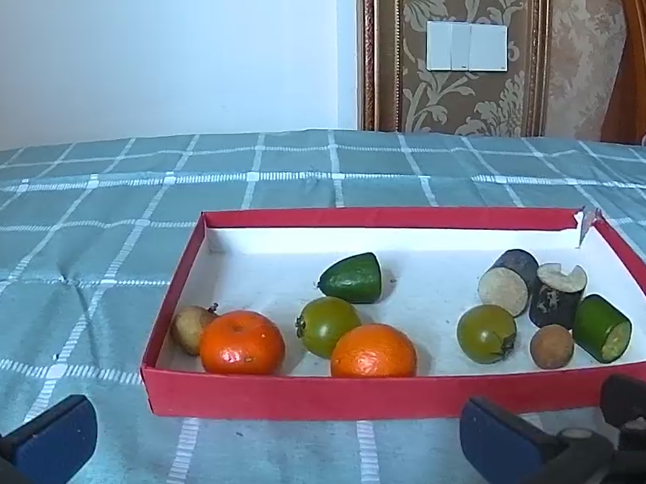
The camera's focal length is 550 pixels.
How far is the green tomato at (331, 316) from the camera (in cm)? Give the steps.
Actual span ≈ 3.2 cm
Edges: (305, 344), (346, 301)
Span in pixels = √((346 - 305)² + (344 - 301)²) = 59 px
Depth = focal length · actual span / span in pixels = 550 · 3.2 / 59 = 29.8 cm
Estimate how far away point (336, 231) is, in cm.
41.6
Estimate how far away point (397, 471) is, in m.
0.240
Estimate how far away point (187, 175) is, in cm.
58.7
